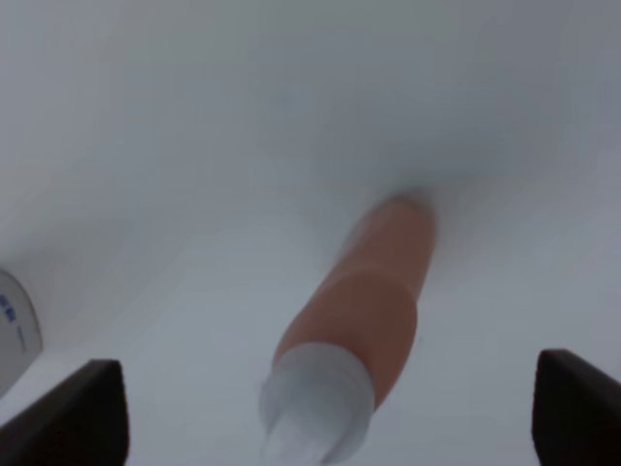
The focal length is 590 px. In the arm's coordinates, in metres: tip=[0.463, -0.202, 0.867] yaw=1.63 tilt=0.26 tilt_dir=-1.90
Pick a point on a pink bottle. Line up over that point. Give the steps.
Pink bottle: pixel (343, 349)
Where the gripper would land: (364, 270)
Error right in the image ≈ 0.000 m
Error up in the image ≈ -0.008 m
Image right, in the arm's axes = (cos(yaw), sin(yaw)) = (cos(1.63), sin(1.63)) = (-0.059, 0.998)
Image up, in the arm's axes = (-sin(yaw), cos(yaw)) = (-0.998, -0.059)
Move = error right × image right + error up × image up = 0.000 × (-0.059, 0.998) + (-0.008) × (-0.998, -0.059) = (0.008, 0.000) m
New position = tip + move = (0.463, -0.202) + (0.008, 0.000) = (0.471, -0.202) m
Distance to move = √(0.008² + 0.000²) = 0.008 m
Lined up already (within 0.02 m)? 0.008 < 0.02, so yes
